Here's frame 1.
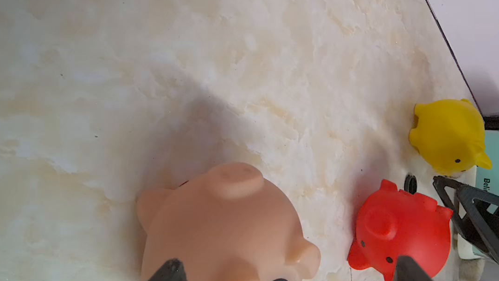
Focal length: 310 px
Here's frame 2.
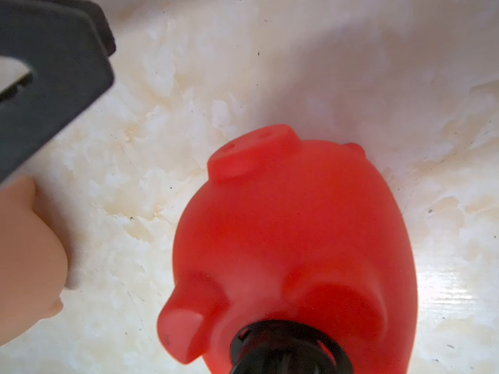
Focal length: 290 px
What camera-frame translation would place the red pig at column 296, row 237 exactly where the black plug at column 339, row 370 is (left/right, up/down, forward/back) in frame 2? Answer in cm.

right 1.4, then down 4.0, then forward 0.3

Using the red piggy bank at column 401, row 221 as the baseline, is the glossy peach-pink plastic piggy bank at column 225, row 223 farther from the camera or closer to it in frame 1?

closer

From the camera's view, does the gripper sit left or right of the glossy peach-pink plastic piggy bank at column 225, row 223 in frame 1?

right

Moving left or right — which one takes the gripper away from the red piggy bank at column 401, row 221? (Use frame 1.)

left

